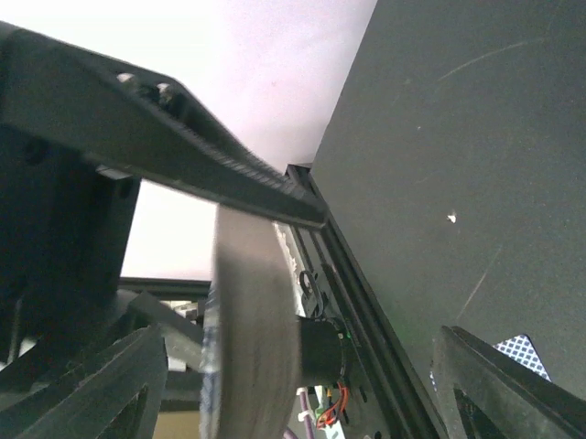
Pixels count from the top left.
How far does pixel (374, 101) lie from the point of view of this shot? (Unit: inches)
Somewhere near 14.8 inches.
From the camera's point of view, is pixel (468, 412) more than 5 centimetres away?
Yes.
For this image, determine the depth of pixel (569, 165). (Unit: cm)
Maybe 18.9 centimetres.
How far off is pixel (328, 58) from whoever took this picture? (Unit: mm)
494 millimetres, roughly.
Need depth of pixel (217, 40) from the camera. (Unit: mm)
That's 452 millimetres.
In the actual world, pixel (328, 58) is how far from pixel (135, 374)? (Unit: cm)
They're about 49.8 centimetres apart.
